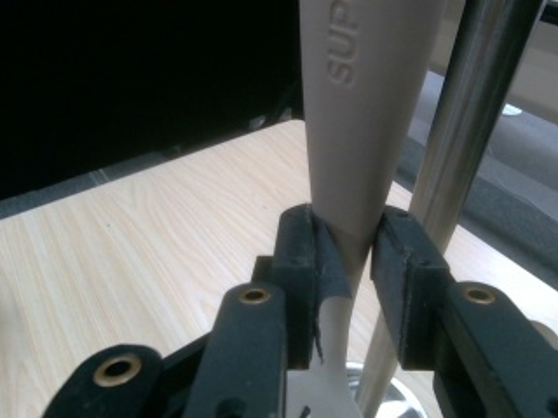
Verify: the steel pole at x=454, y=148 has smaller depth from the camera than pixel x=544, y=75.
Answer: yes
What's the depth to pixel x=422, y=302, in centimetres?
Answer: approx. 7.3 cm
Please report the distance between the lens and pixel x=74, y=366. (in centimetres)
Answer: approx. 39.0 cm
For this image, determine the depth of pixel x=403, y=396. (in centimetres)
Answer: approx. 34.9 cm
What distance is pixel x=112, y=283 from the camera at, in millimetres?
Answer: approx. 464 mm
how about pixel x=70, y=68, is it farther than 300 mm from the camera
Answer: yes
